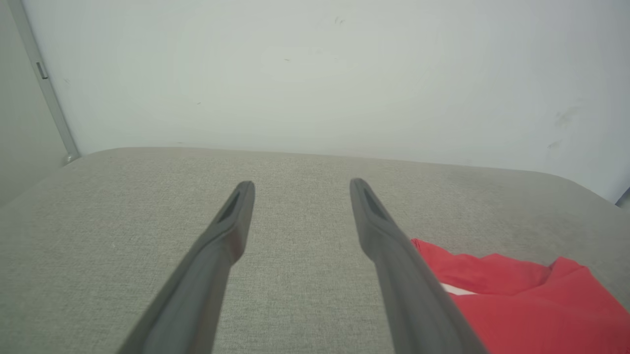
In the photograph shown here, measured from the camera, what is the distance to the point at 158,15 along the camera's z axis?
1.653 ft

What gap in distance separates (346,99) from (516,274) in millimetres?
487

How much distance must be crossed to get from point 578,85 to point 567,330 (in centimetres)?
79.1

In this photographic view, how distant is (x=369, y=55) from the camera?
571 mm

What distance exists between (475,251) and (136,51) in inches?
29.40

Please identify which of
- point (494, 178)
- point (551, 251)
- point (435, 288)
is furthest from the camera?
point (494, 178)

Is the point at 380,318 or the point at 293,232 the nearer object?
the point at 380,318

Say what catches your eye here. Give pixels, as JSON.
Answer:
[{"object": "garment", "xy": [517, 295]}]

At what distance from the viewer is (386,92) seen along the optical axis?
2.023ft

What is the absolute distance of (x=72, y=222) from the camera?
0.898 ft

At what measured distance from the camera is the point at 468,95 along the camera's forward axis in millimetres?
632

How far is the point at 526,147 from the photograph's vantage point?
72.8 cm

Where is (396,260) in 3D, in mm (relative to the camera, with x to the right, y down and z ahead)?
(24, 26, 69)

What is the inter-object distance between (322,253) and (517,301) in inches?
7.31

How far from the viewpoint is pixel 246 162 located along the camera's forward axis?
439 mm

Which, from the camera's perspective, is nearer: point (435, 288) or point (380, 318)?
point (435, 288)

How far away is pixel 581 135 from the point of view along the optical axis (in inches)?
28.31

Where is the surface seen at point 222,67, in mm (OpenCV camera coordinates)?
(-213, -237, 565)
